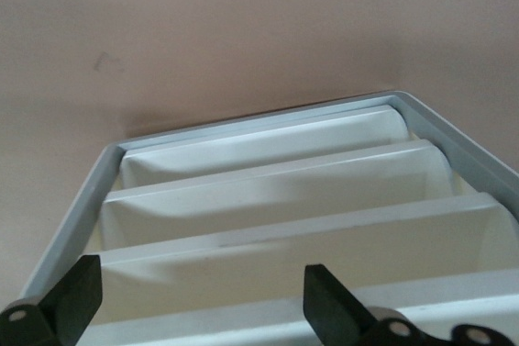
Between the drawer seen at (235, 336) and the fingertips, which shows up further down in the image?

The drawer seen at (235, 336)

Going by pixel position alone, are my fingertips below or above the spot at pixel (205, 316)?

Above

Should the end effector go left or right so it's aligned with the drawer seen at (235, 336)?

Right

